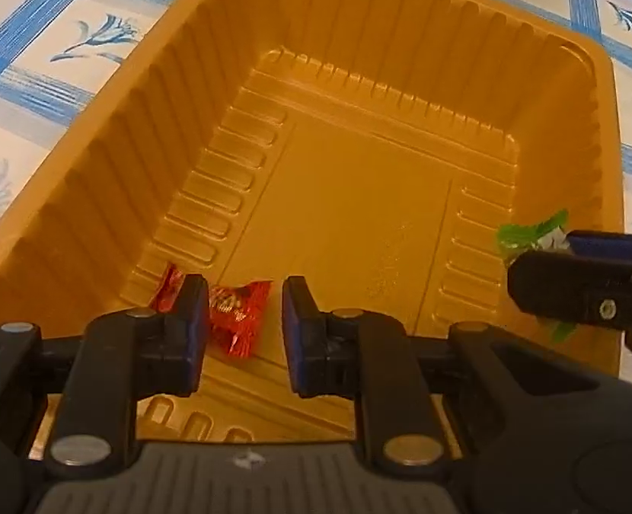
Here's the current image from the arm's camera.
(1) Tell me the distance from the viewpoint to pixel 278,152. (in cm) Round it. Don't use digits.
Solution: twenty-seven centimetres
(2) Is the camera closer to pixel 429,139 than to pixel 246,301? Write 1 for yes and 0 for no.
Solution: 0
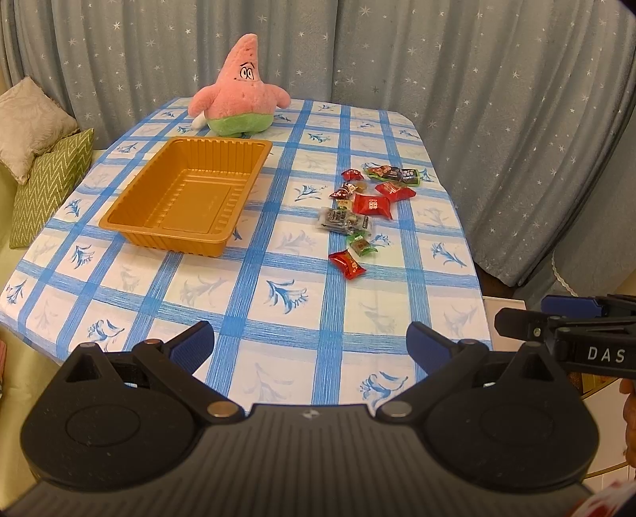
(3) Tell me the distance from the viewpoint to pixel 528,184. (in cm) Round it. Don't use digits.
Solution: one hundred centimetres
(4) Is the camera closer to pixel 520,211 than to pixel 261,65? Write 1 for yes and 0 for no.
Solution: 0
